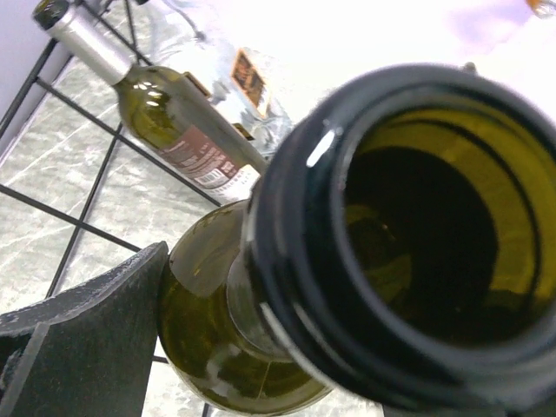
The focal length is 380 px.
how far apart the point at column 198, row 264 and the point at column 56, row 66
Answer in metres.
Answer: 0.522 m or so.
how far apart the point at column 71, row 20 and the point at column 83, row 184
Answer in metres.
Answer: 0.237 m or so.
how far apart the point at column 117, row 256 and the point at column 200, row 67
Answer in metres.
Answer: 0.235 m or so.
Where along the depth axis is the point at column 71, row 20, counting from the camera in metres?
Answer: It's about 0.271 m away.
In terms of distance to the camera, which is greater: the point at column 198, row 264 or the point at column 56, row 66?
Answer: That's the point at column 56, row 66.
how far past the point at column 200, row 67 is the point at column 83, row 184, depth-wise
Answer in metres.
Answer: by 0.073 m
